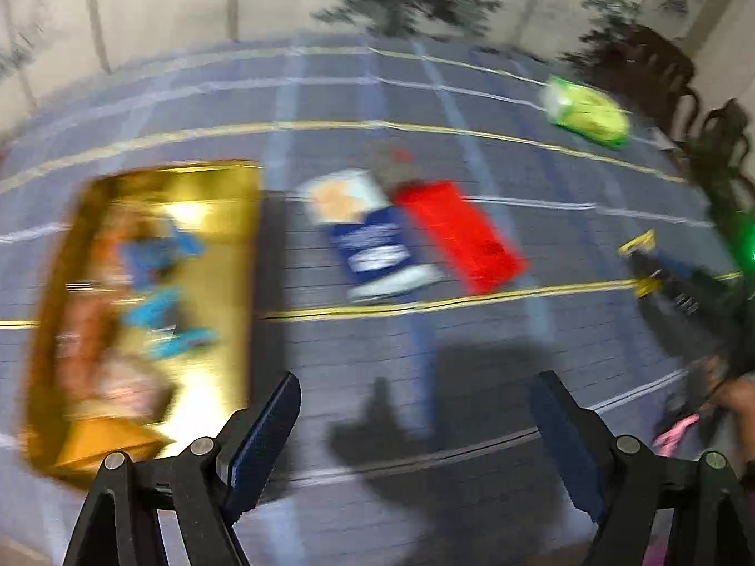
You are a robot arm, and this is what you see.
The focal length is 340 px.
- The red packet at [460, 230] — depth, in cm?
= 29.9
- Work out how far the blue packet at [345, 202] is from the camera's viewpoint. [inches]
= 11.2
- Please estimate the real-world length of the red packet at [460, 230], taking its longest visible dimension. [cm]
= 12.3
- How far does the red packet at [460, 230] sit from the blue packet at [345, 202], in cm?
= 10.3
